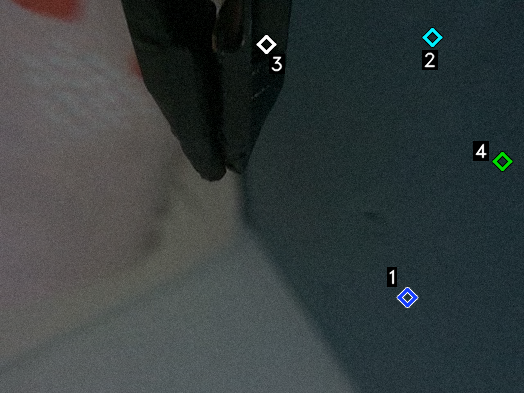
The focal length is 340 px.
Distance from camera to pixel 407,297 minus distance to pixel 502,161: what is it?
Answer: 0.158m
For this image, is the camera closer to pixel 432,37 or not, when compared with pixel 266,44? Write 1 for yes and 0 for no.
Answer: 0
